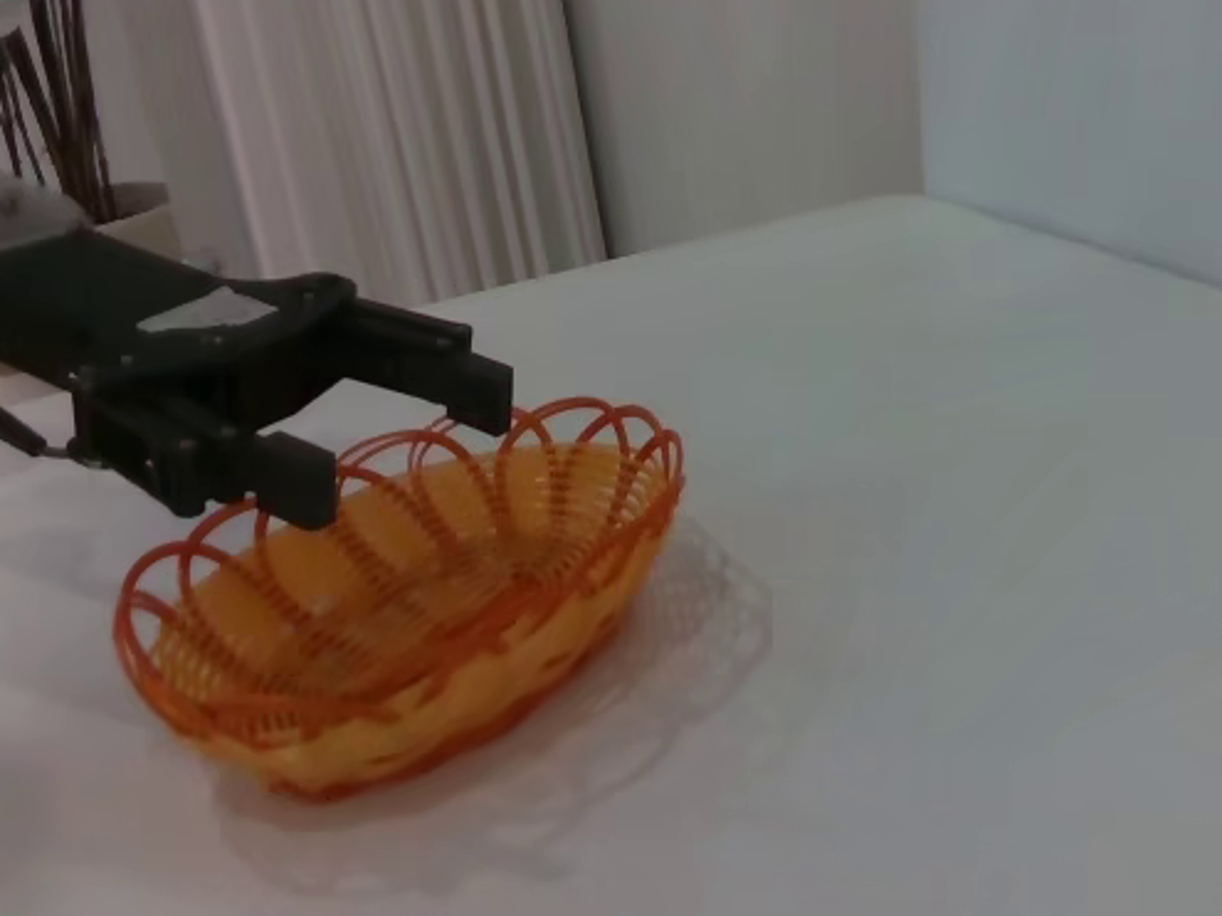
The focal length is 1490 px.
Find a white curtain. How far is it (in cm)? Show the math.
Position in the image: (378, 28)
Opposite edges: (212, 67), (562, 8)
Size in the image = sqrt((562 - 212)**2 + (67 - 8)**2) = 355 px
Real size ~ 46.5 cm
Depth = focal length * real size / size in the image = 1490 * 46.5 / 355 = 195.2 cm
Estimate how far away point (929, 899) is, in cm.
33.7
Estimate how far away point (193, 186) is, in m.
1.888
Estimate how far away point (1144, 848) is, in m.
0.344
